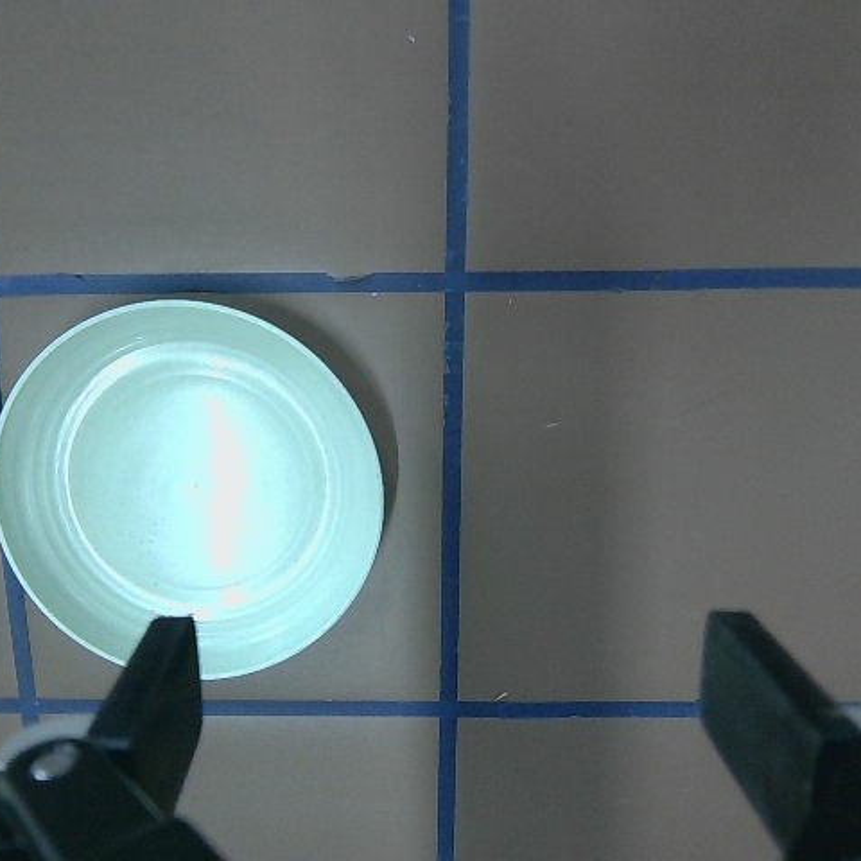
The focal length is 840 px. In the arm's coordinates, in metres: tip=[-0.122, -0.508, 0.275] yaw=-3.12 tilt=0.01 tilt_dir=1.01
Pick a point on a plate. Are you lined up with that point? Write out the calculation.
Plate: pixel (185, 465)
Where the gripper would land: (426, 390)
Offset right in the image ≈ -0.125 m
Offset up in the image ≈ -0.036 m
Image right, in the arm's axes = (cos(yaw), sin(yaw)) = (cos(-3.12), sin(-3.12)) = (-1.000, -0.022)
Image up, in the arm's axes = (-sin(yaw), cos(yaw)) = (0.022, -1.000)
Move = offset right · image right + offset up · image up = -0.125 · (-1.000, -0.022) + (-0.036) · (0.022, -1.000) = (0.124, 0.039) m
Target = tip + move = (-0.122, -0.508) + (0.124, 0.039) = (0.002, -0.469) m
Distance to move = √(0.124² + 0.039²) = 0.130 m
Lined up (within 0.02 m)? 0.130 ≥ 0.02, so no
